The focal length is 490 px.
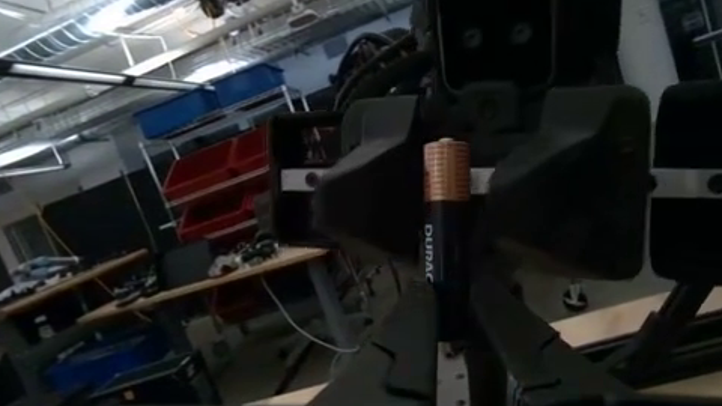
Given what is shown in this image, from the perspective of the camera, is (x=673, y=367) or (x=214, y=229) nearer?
(x=673, y=367)

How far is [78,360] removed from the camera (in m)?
2.844

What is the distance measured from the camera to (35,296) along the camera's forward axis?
3.014 m

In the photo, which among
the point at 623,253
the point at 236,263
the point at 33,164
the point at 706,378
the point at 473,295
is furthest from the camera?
the point at 33,164

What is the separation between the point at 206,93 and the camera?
11.682 ft

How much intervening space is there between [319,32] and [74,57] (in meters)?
2.013

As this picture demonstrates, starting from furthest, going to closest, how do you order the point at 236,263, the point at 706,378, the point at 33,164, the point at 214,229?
the point at 33,164 → the point at 214,229 → the point at 236,263 → the point at 706,378

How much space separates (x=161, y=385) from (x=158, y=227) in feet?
6.958

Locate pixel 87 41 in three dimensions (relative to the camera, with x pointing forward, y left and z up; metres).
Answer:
(3.937, 2.122, 1.259)

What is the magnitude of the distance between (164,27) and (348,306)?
9.671ft

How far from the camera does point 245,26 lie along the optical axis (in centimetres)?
435.8

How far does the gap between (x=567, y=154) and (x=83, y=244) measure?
468.5 centimetres

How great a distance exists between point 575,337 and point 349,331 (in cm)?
246.7

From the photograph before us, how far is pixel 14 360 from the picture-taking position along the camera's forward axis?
287.0cm

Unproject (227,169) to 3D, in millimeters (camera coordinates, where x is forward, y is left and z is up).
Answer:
(3548, 944, 239)

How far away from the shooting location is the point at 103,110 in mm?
4519

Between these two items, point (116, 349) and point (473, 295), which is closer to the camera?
point (473, 295)

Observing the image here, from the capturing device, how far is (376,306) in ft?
11.081

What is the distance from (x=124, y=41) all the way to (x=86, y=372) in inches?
111.22

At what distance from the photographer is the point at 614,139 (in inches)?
5.40

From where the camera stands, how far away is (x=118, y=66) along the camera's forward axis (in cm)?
434.4

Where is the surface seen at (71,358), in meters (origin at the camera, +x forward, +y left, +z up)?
(2.919, 1.699, -0.918)

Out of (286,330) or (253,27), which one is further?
(253,27)
